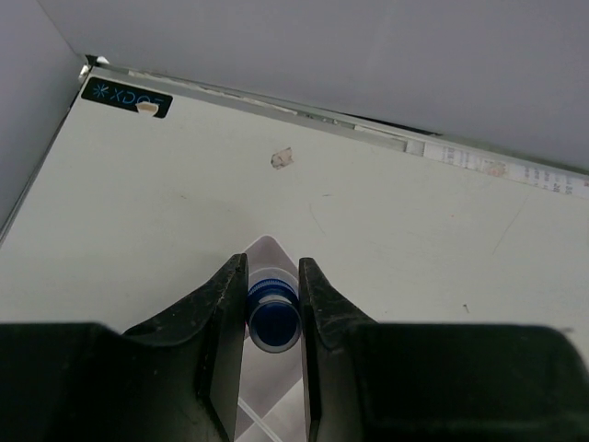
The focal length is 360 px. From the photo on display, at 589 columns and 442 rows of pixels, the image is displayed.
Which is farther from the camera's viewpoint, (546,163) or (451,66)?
(546,163)

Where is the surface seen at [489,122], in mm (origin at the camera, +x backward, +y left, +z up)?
(-425, -239, 122)

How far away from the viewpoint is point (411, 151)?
0.452 metres

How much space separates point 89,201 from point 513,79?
0.468 metres

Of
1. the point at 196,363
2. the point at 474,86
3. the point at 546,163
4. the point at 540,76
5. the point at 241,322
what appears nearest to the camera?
the point at 196,363

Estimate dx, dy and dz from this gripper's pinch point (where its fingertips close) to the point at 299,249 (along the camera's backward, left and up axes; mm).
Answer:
(-253, -19, -11)

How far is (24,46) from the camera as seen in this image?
403 mm

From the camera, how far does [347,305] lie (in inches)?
3.70

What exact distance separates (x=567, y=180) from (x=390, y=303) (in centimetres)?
29.2

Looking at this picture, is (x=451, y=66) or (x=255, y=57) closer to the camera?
(x=451, y=66)

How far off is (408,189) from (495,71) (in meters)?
0.147

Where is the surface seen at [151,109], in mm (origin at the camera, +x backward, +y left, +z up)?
(-445, 169, 143)

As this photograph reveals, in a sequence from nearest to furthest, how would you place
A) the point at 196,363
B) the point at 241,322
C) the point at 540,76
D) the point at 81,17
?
the point at 196,363 → the point at 241,322 → the point at 540,76 → the point at 81,17

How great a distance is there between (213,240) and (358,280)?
16.6 centimetres

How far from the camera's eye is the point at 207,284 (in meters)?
0.112

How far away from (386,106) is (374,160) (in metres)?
0.071

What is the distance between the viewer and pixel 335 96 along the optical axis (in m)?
0.449

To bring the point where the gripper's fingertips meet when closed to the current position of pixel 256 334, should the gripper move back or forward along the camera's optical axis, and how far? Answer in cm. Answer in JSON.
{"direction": "back", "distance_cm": 3.3}

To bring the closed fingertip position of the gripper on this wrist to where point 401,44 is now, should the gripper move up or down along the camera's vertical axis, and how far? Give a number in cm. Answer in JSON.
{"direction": "up", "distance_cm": 19.3}

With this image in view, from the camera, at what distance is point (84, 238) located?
0.394 m

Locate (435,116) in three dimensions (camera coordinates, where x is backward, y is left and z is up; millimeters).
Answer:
(-442, -182, 133)

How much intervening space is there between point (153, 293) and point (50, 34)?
34.1cm

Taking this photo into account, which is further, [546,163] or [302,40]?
[546,163]

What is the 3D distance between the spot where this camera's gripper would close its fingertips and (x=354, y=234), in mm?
273

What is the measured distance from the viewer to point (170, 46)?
43.0cm

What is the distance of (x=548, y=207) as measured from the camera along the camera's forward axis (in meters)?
0.432

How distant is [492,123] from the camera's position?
0.425 m
